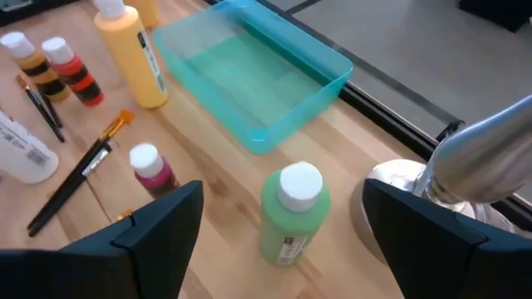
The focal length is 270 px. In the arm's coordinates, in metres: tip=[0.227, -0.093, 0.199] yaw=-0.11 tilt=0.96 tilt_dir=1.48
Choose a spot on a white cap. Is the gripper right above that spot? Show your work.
White cap: at (300, 179)
Going straight down, the gripper lands at: (279, 277)
Offset right in the image ≈ 0.012 m
Offset up in the image ≈ 0.032 m
Image right, in the arm's axes = (cos(yaw), sin(yaw)) = (cos(-0.11), sin(-0.11)) = (0.994, -0.110)
Image up, in the arm's axes = (-sin(yaw), cos(yaw)) = (0.110, 0.994)
Move = offset right * image right + offset up * image up = 0.012 * (0.994, -0.110) + 0.032 * (0.110, 0.994) = (0.015, 0.030) m
Target = tip + move = (0.227, -0.093) + (0.015, 0.030) = (0.242, -0.063) m
Distance to move = sqrt(0.015^2 + 0.030^2) = 0.034 m
Lined up (within 0.02 m)? 0.034 >= 0.02, so no
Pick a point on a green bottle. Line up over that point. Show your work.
Green bottle: at (296, 198)
Going straight down, the gripper lands at: (279, 277)
Offset right in the image ≈ 0.009 m
Offset up in the image ≈ 0.021 m
Image right, in the arm's axes = (cos(yaw), sin(yaw)) = (cos(-0.11), sin(-0.11)) = (0.994, -0.110)
Image up, in the arm's axes = (-sin(yaw), cos(yaw)) = (0.110, 0.994)
Move = offset right * image right + offset up * image up = 0.009 * (0.994, -0.110) + 0.021 * (0.110, 0.994) = (0.011, 0.020) m
Target = tip + move = (0.227, -0.093) + (0.011, 0.020) = (0.238, -0.073) m
Distance to move = sqrt(0.011^2 + 0.020^2) = 0.023 m
Lined up before moving (within 0.02 m)? 0.023 >= 0.02, so no
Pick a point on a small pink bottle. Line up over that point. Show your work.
Small pink bottle: at (154, 174)
Going straight down, the gripper lands at: (279, 277)
Offset right in the image ≈ -0.118 m
Offset up in the image ≈ 0.076 m
Image right, in the arm's axes = (cos(yaw), sin(yaw)) = (cos(-0.11), sin(-0.11)) = (0.994, -0.110)
Image up, in the arm's axes = (-sin(yaw), cos(yaw)) = (0.110, 0.994)
Move = offset right * image right + offset up * image up = -0.118 * (0.994, -0.110) + 0.076 * (0.110, 0.994) = (-0.109, 0.089) m
Target = tip + move = (0.227, -0.093) + (-0.109, 0.089) = (0.118, -0.004) m
Distance to move = sqrt((-0.109)^2 + 0.089^2) = 0.141 m
Lined up before moving (within 0.02 m)? 0.141 >= 0.02, so no
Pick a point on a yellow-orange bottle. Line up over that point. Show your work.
Yellow-orange bottle: at (117, 20)
Going straight down, the gripper lands at: (279, 277)
Offset right in the image ≈ -0.175 m
Offset up in the image ≈ 0.237 m
Image right, in the arm's axes = (cos(yaw), sin(yaw)) = (cos(-0.11), sin(-0.11)) = (0.994, -0.110)
Image up, in the arm's axes = (-sin(yaw), cos(yaw)) = (0.110, 0.994)
Move = offset right * image right + offset up * image up = -0.175 * (0.994, -0.110) + 0.237 * (0.110, 0.994) = (-0.148, 0.255) m
Target = tip + move = (0.227, -0.093) + (-0.148, 0.255) = (0.079, 0.162) m
Distance to move = sqrt((-0.148)^2 + 0.255^2) = 0.295 m
Lined up before moving (within 0.02 m)? 0.295 >= 0.02, so no
